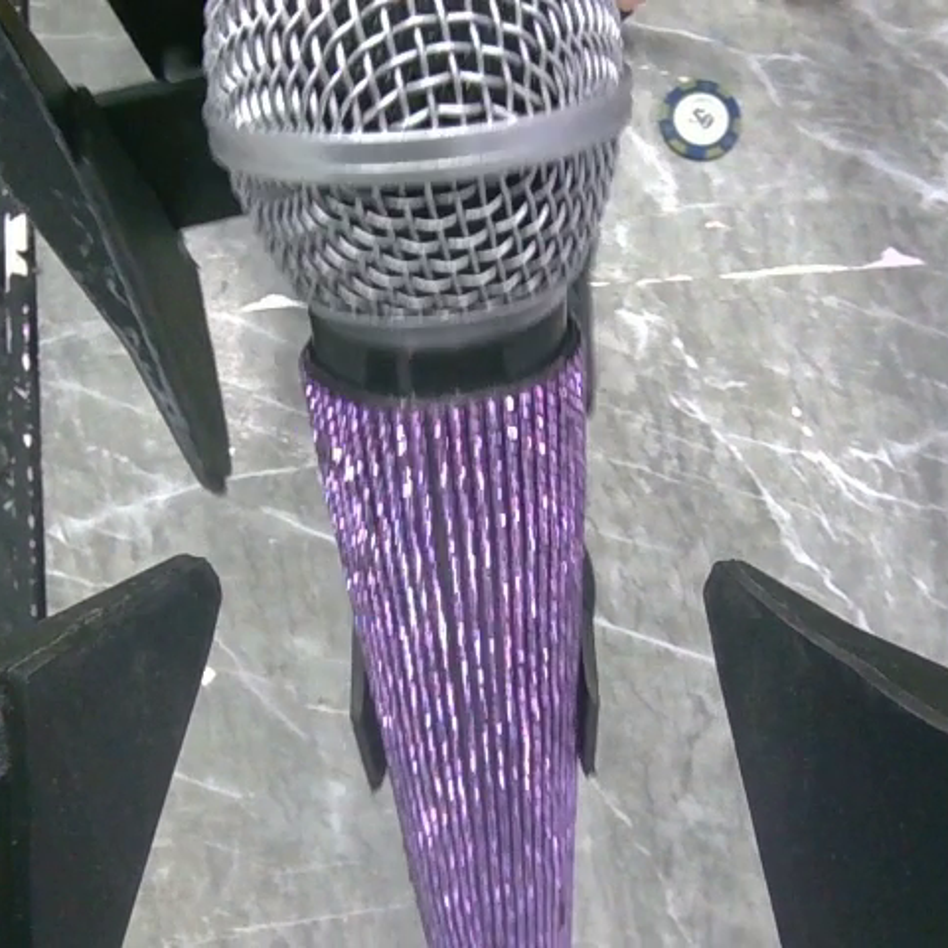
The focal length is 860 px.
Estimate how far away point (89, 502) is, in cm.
40.3
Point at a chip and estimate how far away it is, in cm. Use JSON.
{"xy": [702, 109], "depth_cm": 41.9}
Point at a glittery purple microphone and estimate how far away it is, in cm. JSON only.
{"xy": [417, 123], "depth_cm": 9.2}
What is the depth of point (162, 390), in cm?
19.7
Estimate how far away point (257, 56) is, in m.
0.096
